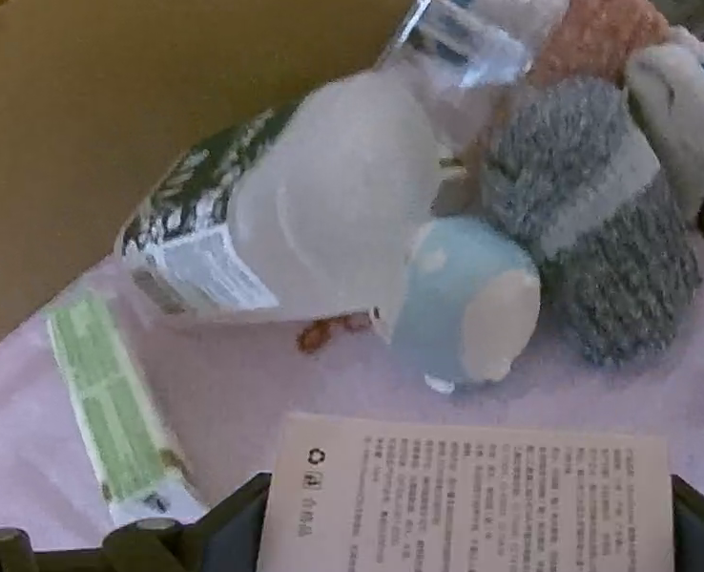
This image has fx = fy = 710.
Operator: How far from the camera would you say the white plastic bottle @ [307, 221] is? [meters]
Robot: The white plastic bottle @ [307, 221] sits about 0.170 m away.
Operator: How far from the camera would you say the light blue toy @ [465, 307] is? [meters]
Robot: The light blue toy @ [465, 307] sits about 0.179 m away.
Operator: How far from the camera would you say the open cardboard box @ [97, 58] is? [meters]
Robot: The open cardboard box @ [97, 58] sits about 0.195 m away.
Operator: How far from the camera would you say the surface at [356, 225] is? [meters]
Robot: The surface at [356, 225] sits about 0.177 m away.
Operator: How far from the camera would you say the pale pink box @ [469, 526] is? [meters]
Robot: The pale pink box @ [469, 526] sits about 0.123 m away.
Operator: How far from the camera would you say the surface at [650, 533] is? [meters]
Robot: The surface at [650, 533] sits about 0.116 m away.
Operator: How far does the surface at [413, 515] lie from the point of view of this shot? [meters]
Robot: The depth is 0.126 m.
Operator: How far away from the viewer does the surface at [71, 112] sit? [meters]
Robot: The camera is 0.200 m from the surface at [71, 112].
